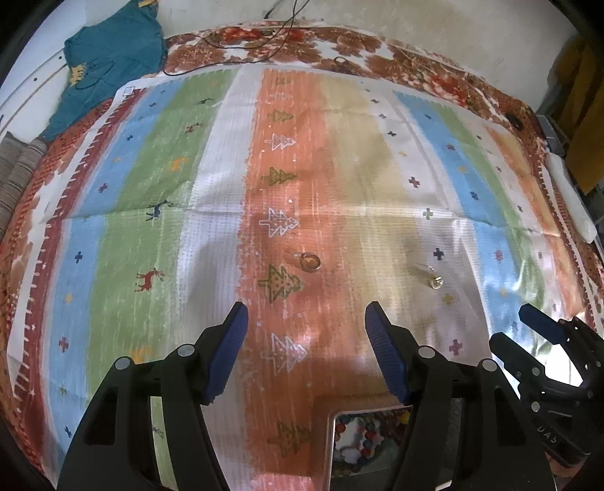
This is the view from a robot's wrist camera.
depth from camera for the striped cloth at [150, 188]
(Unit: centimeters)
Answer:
24.1 centimeters
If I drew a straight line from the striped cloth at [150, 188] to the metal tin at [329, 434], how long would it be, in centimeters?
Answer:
31.7 centimeters
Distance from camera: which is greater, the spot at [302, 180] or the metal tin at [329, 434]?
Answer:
The spot at [302, 180]
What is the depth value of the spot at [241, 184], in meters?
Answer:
0.261 meters
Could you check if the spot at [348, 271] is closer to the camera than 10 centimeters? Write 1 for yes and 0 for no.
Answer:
0
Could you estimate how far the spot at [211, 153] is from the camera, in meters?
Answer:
0.276 meters
